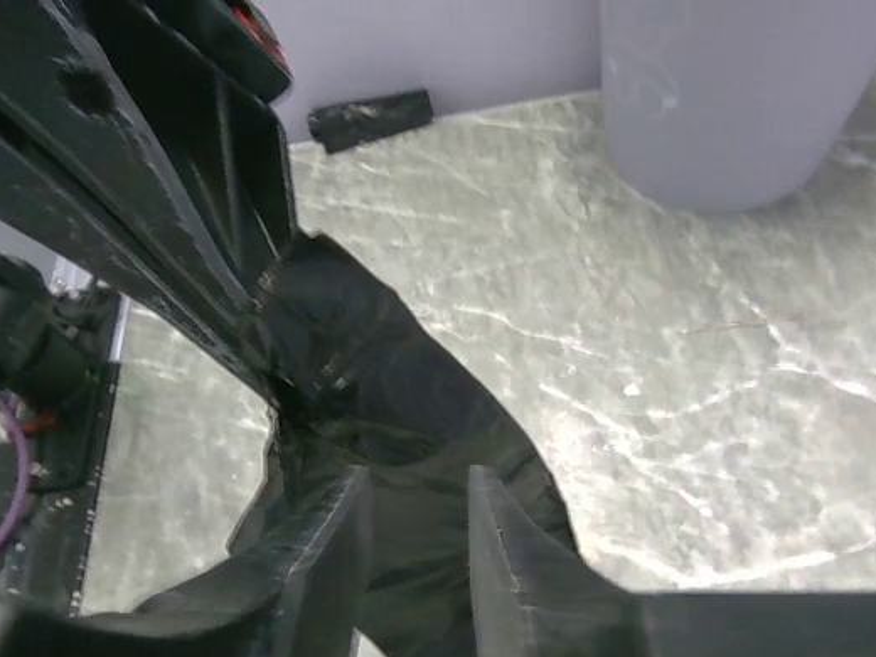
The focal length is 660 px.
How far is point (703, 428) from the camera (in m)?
0.48
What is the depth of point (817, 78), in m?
0.44
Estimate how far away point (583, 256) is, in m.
0.56
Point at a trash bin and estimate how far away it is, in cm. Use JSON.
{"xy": [730, 93], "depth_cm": 45.1}
